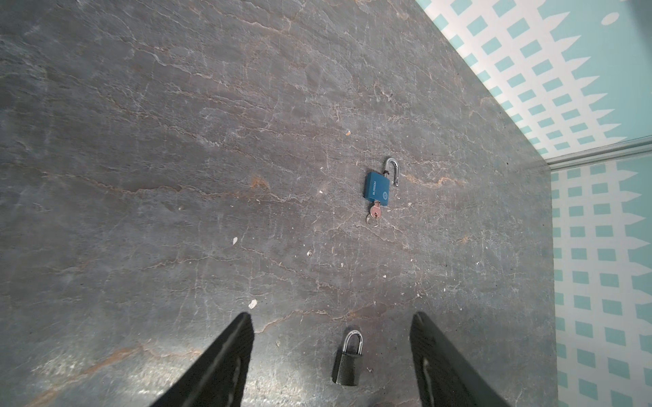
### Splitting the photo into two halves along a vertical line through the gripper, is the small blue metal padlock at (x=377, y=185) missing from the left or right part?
Left.

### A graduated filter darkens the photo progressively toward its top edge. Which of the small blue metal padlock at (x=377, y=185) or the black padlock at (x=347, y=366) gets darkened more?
The small blue metal padlock.

